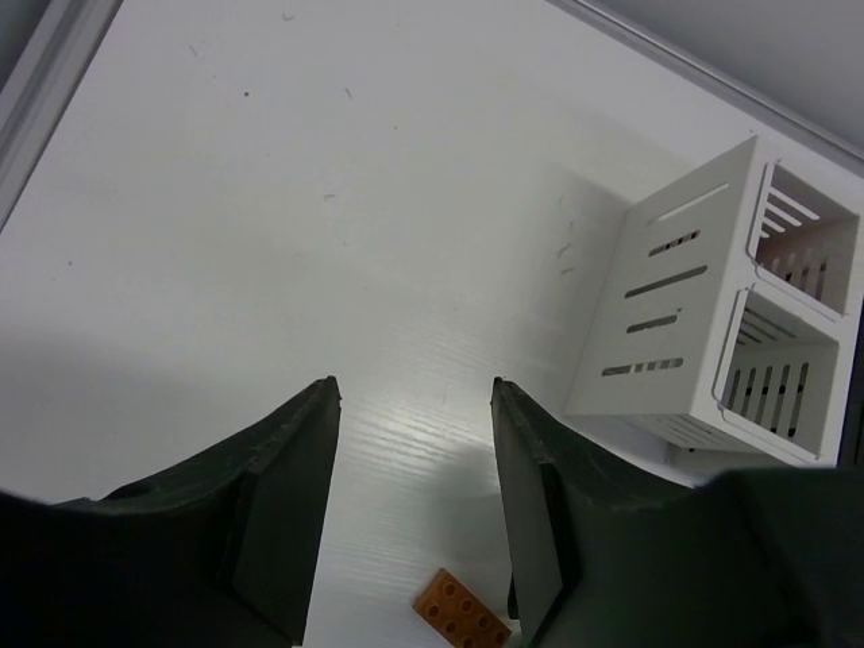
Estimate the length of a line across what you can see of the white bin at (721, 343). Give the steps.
Actual size ≈ 22.7 cm
Opposite edges: (690, 466), (787, 161)
Size in pixels = √((787 - 690)² + (466 - 161)²) = 320 px
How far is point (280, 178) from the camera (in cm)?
36.0
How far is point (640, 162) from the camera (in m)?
0.462
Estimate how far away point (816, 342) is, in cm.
32.8
